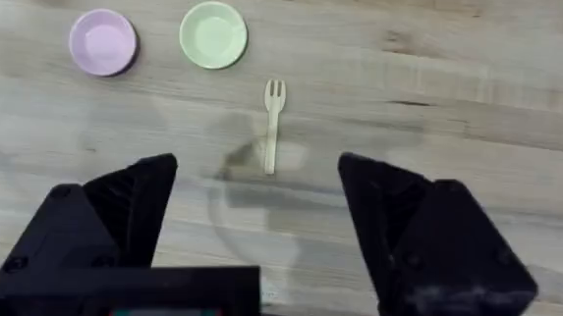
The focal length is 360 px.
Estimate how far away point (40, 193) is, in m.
0.44
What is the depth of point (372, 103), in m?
0.43
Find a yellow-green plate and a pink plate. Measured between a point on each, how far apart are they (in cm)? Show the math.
Yellow-green plate: at (214, 32), depth ≈ 42.9 cm
Pink plate: at (103, 36), depth ≈ 43.0 cm
Gap across the image ≈ 13.3 cm
Depth gap = 43.0 - 42.9 = 0.1 cm
Straight-line distance = √(gap across the image² + depth gap²) = √(13.3² + 0.1²) = 13.3 cm
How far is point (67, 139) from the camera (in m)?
0.44
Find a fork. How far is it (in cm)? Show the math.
Location: (275, 86)
Opposite edges: (275, 79), (275, 171)
Size in the image = 171 - 79 = 92 px
Physical size ≈ 11.0 cm
Depth = focal length × physical size / size in the image = 360 × 11.0 / 92 = 43.0 cm
